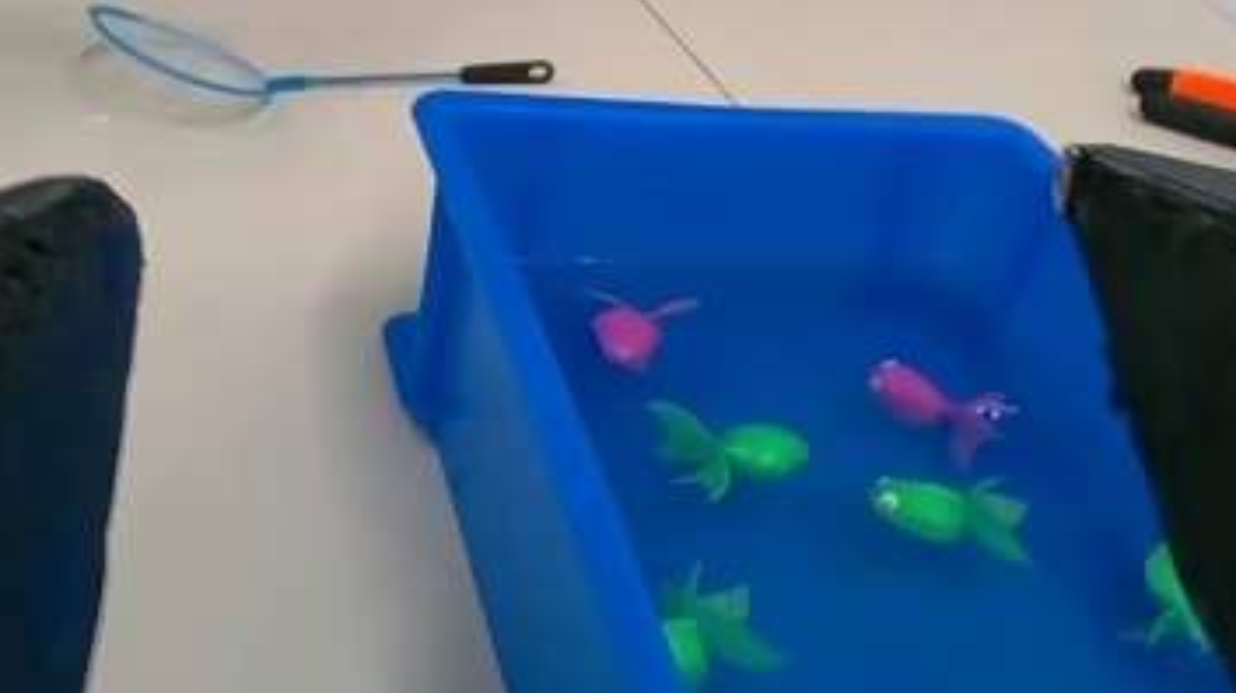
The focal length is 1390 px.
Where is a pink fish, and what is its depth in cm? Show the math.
Location: (915, 397)
Edges: (895, 362), (988, 436)
Apparent size = sqrt((988 - 895)^2 + (436 - 362)^2) = 119 px
Real size: about 3.2 cm
Depth = focal length * real size / apparent size = 1390 * 3.2 / 119 = 37.4 cm
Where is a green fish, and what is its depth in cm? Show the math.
Location: (758, 449)
Edges: (662, 445), (788, 472)
Apparent size = sqrt((788 - 662)^2 + (472 - 445)^2) = 129 px
Real size: about 3.3 cm
Depth = focal length * real size / apparent size = 1390 * 3.3 / 129 = 35.6 cm
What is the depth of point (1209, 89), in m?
0.661
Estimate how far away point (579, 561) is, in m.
0.238
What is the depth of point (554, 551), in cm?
25.4
